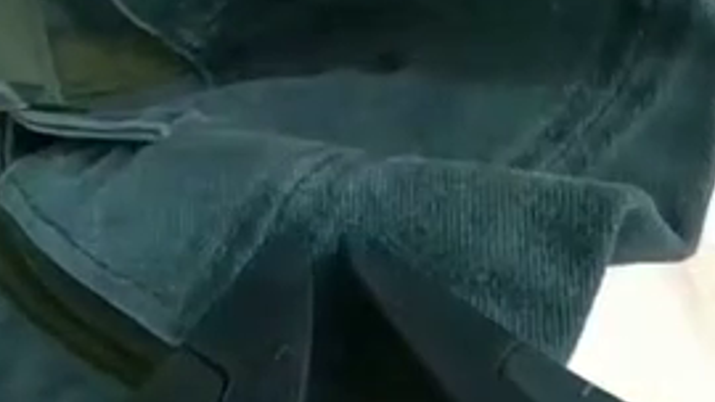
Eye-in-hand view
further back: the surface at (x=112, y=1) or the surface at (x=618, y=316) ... The surface at (x=618, y=316)
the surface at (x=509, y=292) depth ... 10.8 cm
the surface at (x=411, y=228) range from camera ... 10.8 cm
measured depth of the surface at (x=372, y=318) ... 9.2 cm
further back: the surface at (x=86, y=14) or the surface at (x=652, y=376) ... The surface at (x=652, y=376)
